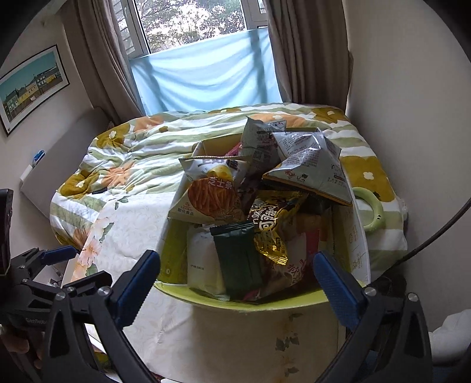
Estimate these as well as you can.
<question>How about the green packet at 237,259, does it exceed 26 mm across? Answer in JSON.</question>
<answer>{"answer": true}</answer>
<question>What's the camera's distance to the green packet at 237,259 in mm? Roughly is fine. Answer in JSON.</question>
<answer>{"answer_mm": 216}</answer>
